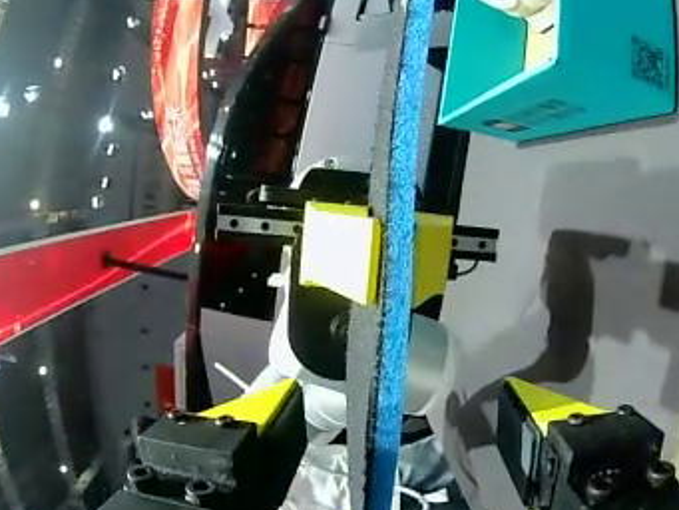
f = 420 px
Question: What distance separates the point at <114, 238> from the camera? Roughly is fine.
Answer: 6.1 m.

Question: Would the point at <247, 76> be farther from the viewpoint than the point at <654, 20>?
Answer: yes

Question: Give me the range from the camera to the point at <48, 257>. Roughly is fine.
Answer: Depth: 4.9 m.

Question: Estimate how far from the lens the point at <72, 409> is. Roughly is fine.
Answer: Roughly 5.6 m.

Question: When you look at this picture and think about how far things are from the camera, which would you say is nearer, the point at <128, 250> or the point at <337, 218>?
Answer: The point at <337, 218> is nearer.

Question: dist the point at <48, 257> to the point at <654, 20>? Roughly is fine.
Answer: About 6.4 m.

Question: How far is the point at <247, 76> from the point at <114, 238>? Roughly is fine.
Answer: Around 4.9 m, point to point.

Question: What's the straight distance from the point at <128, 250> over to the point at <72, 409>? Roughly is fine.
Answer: It's about 2.9 m.

